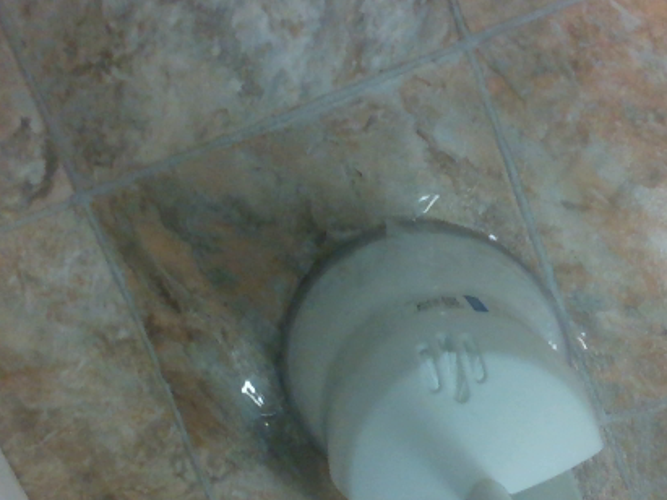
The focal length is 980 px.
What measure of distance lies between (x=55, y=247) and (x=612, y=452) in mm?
213

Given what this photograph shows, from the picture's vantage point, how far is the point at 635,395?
0.357 m

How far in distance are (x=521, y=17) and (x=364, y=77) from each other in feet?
0.186

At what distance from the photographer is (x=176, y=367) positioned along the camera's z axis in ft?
1.149

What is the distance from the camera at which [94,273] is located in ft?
1.130

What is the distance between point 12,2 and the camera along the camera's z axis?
0.331 metres

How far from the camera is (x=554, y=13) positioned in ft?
1.104

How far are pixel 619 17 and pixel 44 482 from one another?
0.848ft

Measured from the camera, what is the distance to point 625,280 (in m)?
0.350

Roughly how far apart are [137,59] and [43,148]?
44mm

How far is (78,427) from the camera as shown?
1.155 ft

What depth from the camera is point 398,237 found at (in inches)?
13.27

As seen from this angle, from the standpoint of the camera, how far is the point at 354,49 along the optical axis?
1.103ft

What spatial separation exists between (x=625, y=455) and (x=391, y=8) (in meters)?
0.182

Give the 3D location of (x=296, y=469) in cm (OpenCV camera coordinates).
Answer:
(-1.4, 8.0, 35.7)

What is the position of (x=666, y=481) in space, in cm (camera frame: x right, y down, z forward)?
(12.3, 8.6, 36.2)

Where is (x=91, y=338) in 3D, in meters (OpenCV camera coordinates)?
(-0.085, 0.031, 0.348)
